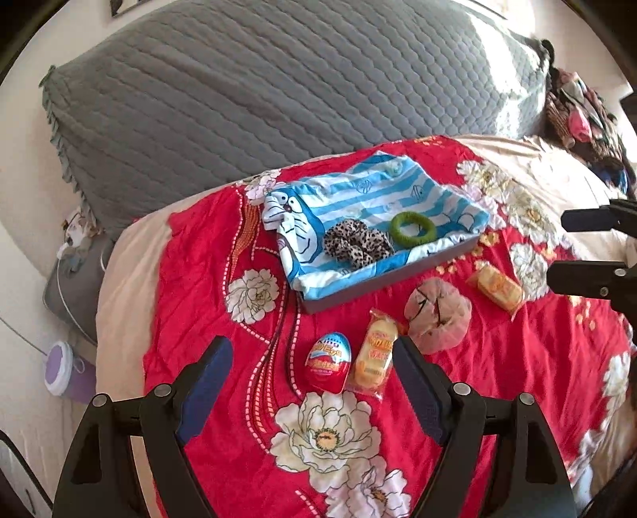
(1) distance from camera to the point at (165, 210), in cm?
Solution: 53.7
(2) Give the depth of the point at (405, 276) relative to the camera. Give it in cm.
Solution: 33.3
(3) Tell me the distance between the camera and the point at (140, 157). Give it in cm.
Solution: 45.7
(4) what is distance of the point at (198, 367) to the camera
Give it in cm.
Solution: 8.4
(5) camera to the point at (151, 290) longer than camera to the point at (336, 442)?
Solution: yes
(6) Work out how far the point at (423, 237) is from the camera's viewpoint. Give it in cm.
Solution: 34.5
